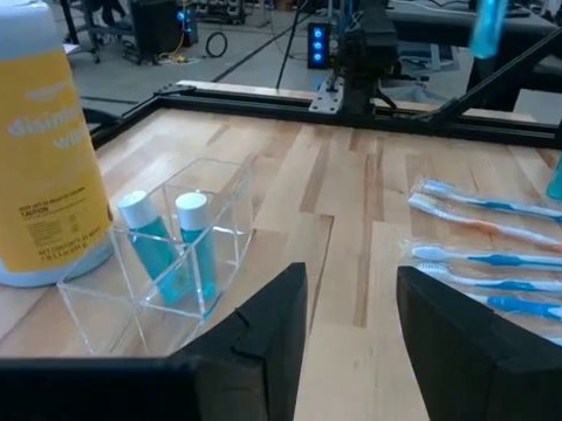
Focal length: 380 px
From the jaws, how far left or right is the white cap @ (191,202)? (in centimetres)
10.8 cm to the left
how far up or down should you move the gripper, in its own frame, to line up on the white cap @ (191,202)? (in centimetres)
3.5 cm down
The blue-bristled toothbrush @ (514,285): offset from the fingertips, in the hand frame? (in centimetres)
17.2 cm to the right, 12.8 cm down, 21.3 cm forward
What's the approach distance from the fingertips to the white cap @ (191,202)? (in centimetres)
approx. 17.7 cm
